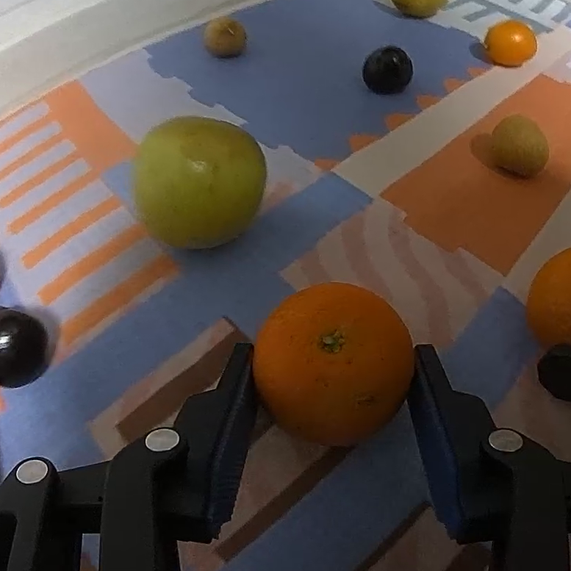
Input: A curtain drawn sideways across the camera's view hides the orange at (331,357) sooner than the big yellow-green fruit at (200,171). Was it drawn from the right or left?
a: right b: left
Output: a: right
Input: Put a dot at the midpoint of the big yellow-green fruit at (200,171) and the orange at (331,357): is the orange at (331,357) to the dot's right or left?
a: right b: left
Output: a: right
